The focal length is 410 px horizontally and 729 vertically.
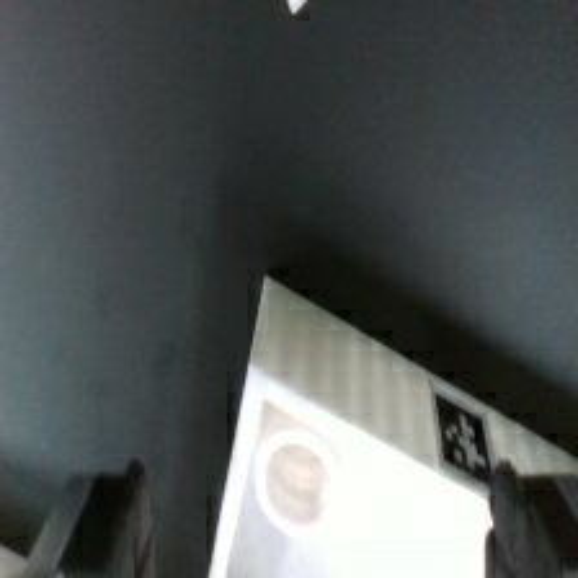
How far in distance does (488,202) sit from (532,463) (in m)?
0.06

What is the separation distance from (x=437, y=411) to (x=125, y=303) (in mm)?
130

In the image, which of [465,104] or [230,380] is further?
[230,380]

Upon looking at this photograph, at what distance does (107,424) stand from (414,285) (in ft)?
0.49

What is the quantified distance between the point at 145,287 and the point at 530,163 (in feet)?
0.48

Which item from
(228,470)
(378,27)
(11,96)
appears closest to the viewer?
(378,27)

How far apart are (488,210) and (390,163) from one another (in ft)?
0.12

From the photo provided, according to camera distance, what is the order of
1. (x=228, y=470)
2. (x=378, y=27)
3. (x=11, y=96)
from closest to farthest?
1. (x=378, y=27)
2. (x=11, y=96)
3. (x=228, y=470)

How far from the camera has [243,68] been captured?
0.14 metres

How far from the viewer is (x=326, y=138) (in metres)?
0.14

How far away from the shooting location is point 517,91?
0.418ft

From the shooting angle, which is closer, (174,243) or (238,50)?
(238,50)

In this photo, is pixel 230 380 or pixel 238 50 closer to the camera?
pixel 238 50

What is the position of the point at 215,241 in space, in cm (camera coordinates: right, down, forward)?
(-3.0, -0.9, 15.9)

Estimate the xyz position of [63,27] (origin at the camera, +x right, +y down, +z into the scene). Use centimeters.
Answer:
(-7.9, -5.0, 14.0)

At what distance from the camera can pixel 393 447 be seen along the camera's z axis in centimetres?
13.8

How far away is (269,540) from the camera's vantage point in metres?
0.21

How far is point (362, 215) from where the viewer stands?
0.15 metres

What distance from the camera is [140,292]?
0.564 feet

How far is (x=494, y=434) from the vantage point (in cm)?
15.9

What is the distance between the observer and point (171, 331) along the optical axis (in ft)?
0.58

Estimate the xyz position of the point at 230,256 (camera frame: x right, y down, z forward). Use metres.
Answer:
(-0.025, -0.006, 0.161)

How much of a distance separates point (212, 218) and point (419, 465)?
9.0cm
